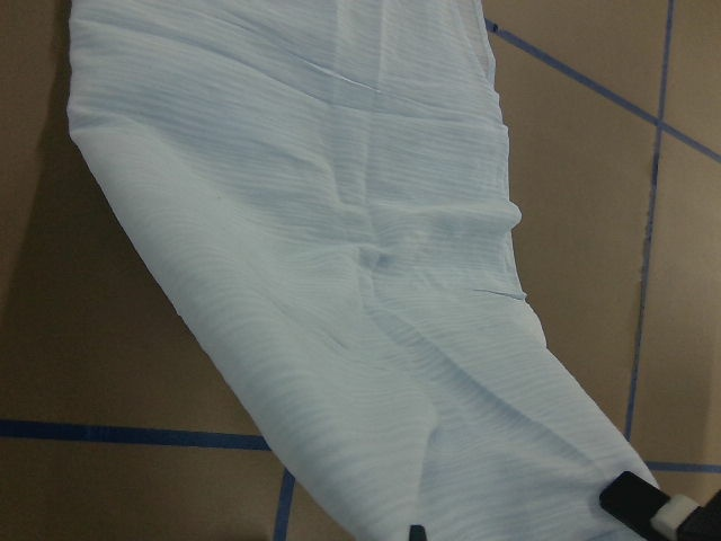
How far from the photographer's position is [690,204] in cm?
65.3

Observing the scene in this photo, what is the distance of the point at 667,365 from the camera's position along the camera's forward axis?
624 mm

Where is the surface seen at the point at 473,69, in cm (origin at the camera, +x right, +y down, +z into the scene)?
(10.3, -18.7, 47.9)

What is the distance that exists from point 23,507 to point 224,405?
0.128 m

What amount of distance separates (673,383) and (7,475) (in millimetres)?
668

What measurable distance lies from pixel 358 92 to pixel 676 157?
44.7 cm

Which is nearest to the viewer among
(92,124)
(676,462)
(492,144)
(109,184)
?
(109,184)

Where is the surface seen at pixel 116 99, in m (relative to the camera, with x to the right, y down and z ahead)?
(-0.156, -0.111, 0.333)

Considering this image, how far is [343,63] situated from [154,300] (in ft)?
0.752

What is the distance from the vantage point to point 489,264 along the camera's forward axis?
18.82 inches

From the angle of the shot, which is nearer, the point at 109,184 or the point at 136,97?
the point at 109,184

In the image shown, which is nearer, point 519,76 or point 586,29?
point 519,76

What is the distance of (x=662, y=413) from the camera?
619 mm

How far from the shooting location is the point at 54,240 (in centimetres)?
31.7

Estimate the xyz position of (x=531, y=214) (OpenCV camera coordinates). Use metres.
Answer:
(0.167, -0.058, 0.515)

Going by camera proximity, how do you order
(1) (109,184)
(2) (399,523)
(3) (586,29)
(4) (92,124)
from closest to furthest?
(2) (399,523) < (1) (109,184) < (4) (92,124) < (3) (586,29)

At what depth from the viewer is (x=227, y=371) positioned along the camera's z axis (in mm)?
255

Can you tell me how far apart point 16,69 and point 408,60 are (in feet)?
0.937

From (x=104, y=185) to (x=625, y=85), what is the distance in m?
0.560

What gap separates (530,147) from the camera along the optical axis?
516 mm

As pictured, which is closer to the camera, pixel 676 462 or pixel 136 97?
pixel 136 97

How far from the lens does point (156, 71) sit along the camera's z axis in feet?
1.128

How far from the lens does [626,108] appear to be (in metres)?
0.594
